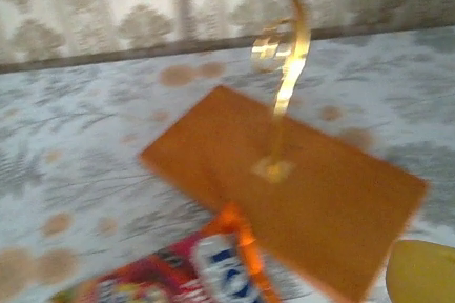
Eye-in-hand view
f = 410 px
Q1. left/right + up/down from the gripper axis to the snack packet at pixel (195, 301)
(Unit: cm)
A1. Move 1.0 cm right and 15.3 cm down.

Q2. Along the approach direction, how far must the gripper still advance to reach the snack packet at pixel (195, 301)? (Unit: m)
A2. 0.116 m in the pointing direction.

